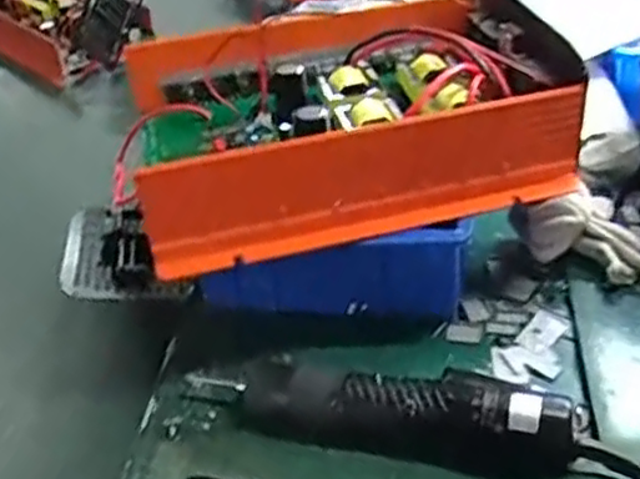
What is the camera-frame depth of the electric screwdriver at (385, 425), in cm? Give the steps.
Edges: (245, 382), (576, 446)
Actual size across the line of sight ≈ 20.5 cm
Apparent size = sqrt((576 - 245)^2 + (446 - 382)^2) = 337 px
Focal length ≈ 800 px
Distance from the camera = focal length * actual size / apparent size = 800 * 20.5 / 337 = 48.7 cm
